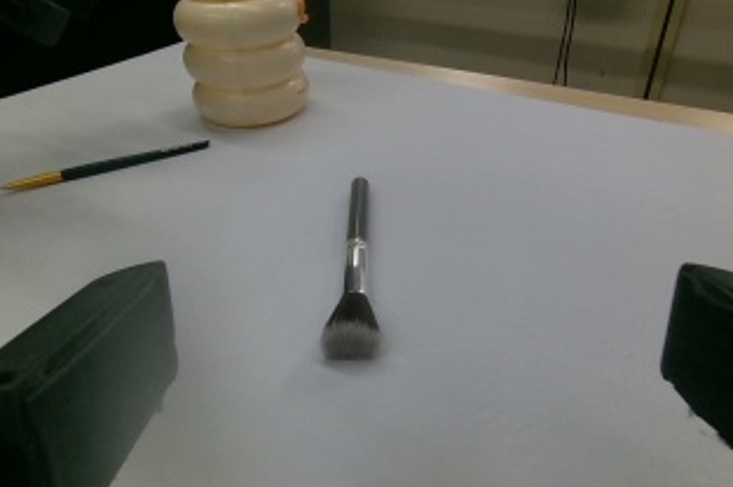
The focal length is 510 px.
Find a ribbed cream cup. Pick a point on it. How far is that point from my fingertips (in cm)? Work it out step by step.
Where the fingertips would meet: at (411, 274), depth ≈ 11.2 cm
Ribbed cream cup: at (237, 55), depth ≈ 39.4 cm
Forward = object depth − fingertip depth = 39.4 − 11.2 = 28.2 cm
Right of the fingertips ≈ -11.3 cm
Down from the fingertips ≈ -15.3 cm
Total distance = √(forward² + right² + down²) = √(28.2² + (-11.3)² + (-15.3)²) = 34.0 cm
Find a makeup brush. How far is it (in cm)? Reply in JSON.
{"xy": [352, 256], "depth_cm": 26.6}
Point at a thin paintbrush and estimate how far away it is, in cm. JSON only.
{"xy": [111, 167], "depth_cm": 38.0}
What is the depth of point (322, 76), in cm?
53.7
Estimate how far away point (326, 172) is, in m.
0.363
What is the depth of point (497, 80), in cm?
56.3
